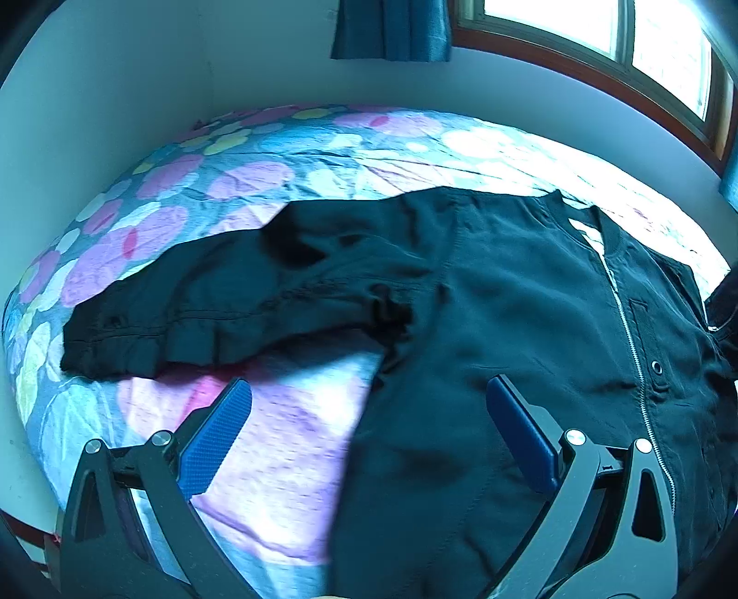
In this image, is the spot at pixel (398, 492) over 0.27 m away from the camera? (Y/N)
N.
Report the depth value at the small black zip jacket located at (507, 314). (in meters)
0.200
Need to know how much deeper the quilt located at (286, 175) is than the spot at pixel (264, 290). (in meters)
0.152
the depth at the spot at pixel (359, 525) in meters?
0.110
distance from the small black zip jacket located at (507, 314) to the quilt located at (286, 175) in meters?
0.341
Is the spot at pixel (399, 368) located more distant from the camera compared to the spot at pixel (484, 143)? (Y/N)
N.
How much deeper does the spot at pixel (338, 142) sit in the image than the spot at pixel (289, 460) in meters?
0.303
